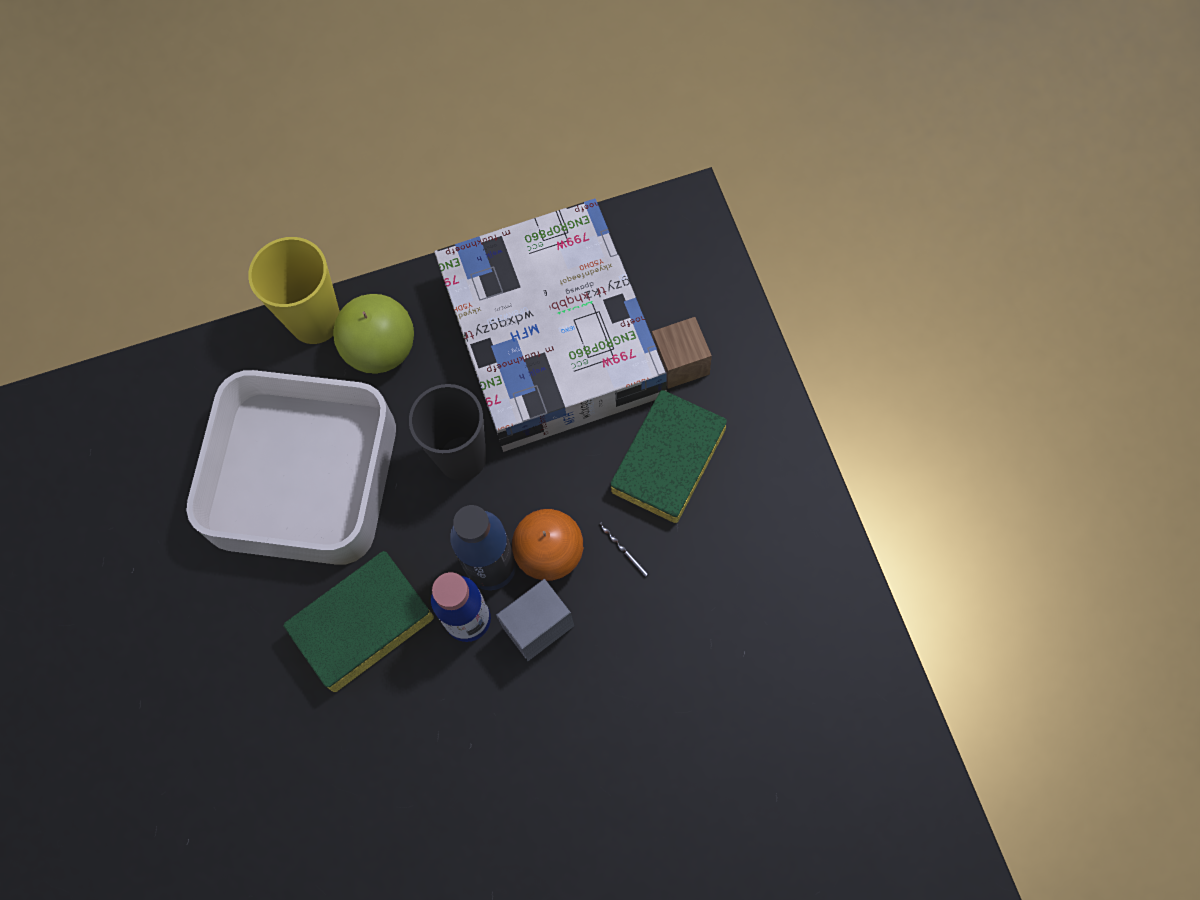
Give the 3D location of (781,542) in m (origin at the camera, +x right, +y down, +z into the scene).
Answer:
(0.172, 0.088, 1.206)

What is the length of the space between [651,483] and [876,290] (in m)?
0.957

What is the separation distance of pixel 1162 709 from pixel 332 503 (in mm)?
1224

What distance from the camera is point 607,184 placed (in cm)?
211.8

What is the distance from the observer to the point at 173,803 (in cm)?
114.5

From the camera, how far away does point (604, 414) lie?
125.1cm

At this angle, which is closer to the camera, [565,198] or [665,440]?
[665,440]

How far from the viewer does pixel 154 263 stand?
2.101m

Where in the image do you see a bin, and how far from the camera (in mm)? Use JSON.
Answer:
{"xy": [293, 467], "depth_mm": 1250}

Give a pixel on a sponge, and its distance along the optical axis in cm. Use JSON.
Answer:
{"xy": [358, 622], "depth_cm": 116.4}

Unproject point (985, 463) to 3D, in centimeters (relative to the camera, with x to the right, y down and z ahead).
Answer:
(58.2, 2.0, 192.1)

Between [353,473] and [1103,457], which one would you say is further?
[1103,457]

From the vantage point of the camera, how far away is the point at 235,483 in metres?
1.247

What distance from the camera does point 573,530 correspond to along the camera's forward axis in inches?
45.92

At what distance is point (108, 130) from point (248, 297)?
429 mm

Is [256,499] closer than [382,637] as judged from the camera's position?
No

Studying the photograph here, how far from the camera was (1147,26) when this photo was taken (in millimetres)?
2184

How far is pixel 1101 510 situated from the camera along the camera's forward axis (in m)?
1.888

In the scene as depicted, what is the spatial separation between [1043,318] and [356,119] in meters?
1.186
